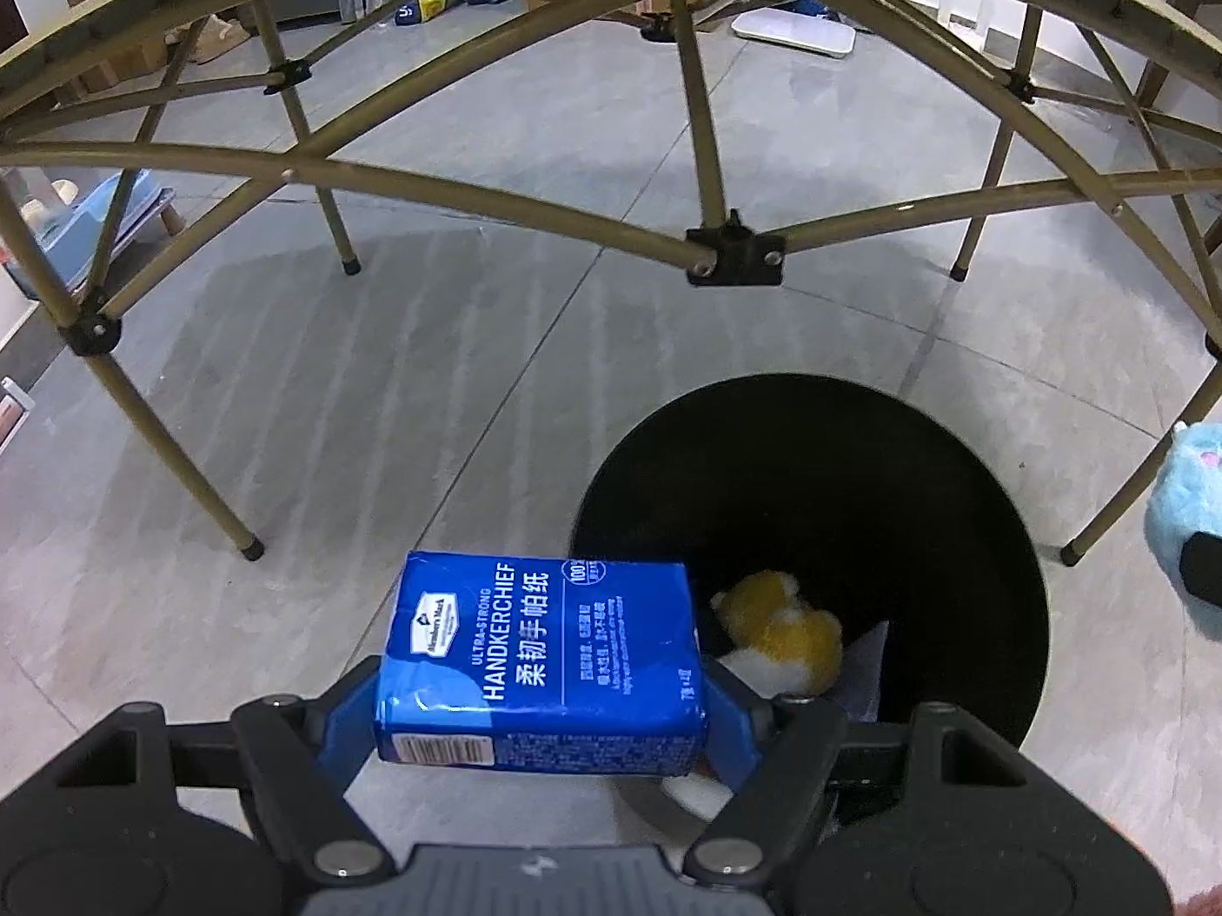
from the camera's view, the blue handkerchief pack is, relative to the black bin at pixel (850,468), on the left.
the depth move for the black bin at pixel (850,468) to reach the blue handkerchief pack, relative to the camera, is closer
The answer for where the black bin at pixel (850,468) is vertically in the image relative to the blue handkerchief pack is up.
